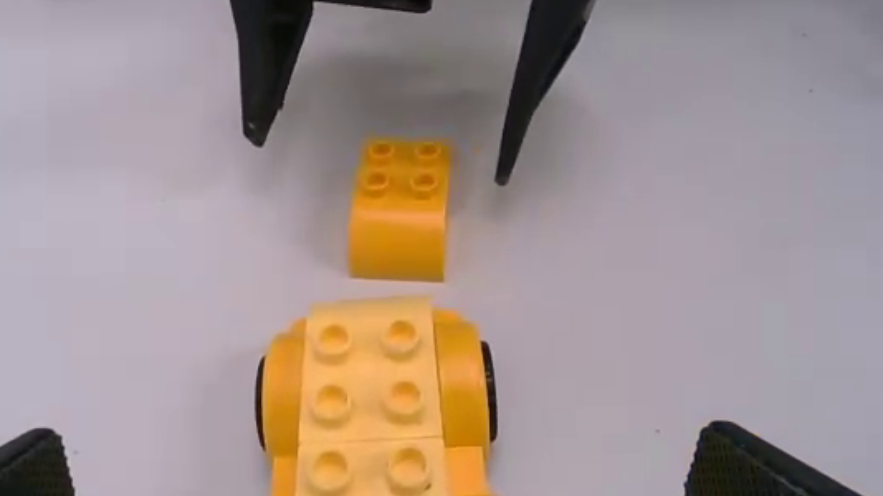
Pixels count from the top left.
Which way is the block located at (397, 224) from the fingertips, left or right, and how far?
Right: 0.2 inches
Ignoring left-right and up-down, how far ahead of the fingers along the tool axis is the block located at (397, 224)?
A. 4.7 inches B. 7.5 inches C. 3.0 inches
A
